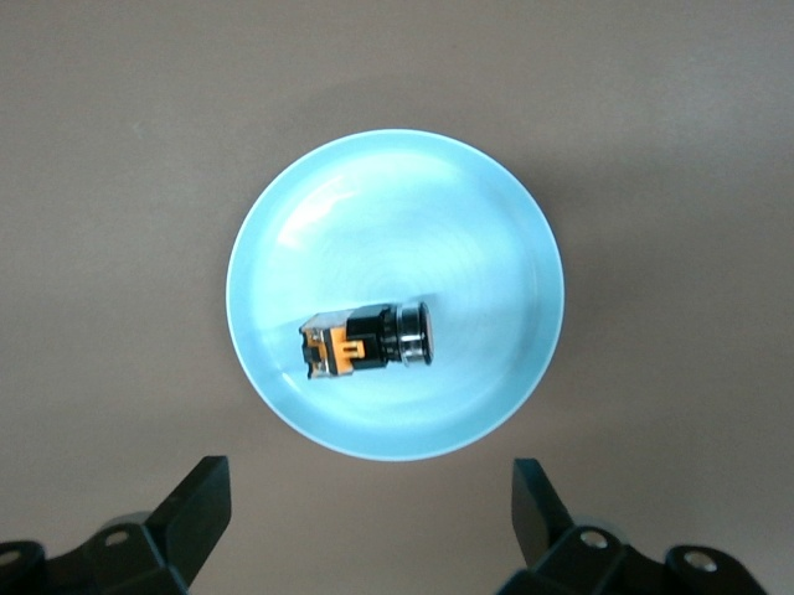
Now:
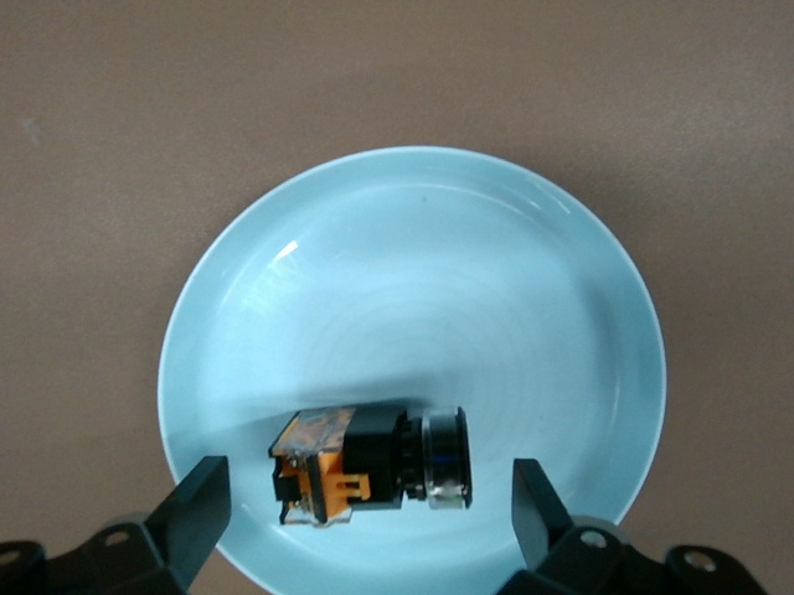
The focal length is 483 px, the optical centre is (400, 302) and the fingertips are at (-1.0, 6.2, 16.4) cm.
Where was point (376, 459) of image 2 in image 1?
[367, 332]
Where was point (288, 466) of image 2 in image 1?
[311, 340]
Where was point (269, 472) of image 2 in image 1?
[300, 346]
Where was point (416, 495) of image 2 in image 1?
[394, 357]
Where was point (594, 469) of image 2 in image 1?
[522, 351]
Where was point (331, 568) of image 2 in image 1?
[344, 422]
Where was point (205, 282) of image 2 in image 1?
[254, 225]
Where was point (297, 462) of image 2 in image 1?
[317, 336]
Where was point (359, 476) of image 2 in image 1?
[356, 342]
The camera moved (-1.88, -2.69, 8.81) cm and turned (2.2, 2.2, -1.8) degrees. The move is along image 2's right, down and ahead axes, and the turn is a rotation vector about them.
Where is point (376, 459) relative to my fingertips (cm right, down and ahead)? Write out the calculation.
In image 1: (367, 332)
Lens distortion: small
Without the rotation = (367, 332) rotated by (-2.2, -2.2, 1.8) degrees = (347, 349)
Shift in y = 349 - 459 = -110 px
Pixels from centre = 349 - 302 = 47 px
Depth = (focal length * move down - pixels from centre * move ahead) / shift = (483 * (-2.69) - 47 * 8.81) / (-110) = (-1299.27 - 414.07) / (-110) = -1713.34 / (-110) = 15.6 cm
Right of the camera = (x - centre x) * depth / focal length = (376 - 400) * 15.6 / 483 = -0.8 cm
Down from the camera = (y - centre y) * depth / focal length = (459 - 302) * 15.6 / 483 = 5.1 cm
From the fingertips = (right, down, depth) - fingertips = (-0.8, 5.1, 15.6) - (-1.0, 6.2, 16.4) = (0.2, -1.1, -0.8) cm
Between the fingers? maybe
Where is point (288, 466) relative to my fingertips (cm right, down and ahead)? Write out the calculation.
In image 1: (311, 340)
Lens distortion: small
Without the rotation = (311, 340) rotated by (-2.2, -2.2, 1.8) degrees = (290, 356)
Shift in y = 356 - 466 = -110 px
Pixels from centre = 356 - 302 = 54 px
Depth = (focal length * move down - pixels from centre * move ahead) / shift = (483 * (-2.69) - 54 * 8.81) / (-110) = (-1299.27 - 475.74) / (-110) = -1775.01 / (-110) = 16.1 cm
Right of the camera = (x - centre x) * depth / focal length = (288 - 400) * 16.1 / 483 = -3.7 cm
Down from the camera = (y - centre y) * depth / focal length = (466 - 302) * 16.1 / 483 = 5.5 cm
From the fingertips = (right, down, depth) - fingertips = (-3.7, 5.5, 16.1) - (-1.0, 6.2, 16.4) = (-2.7, -0.7, -0.3) cm
Between the fingers? maybe
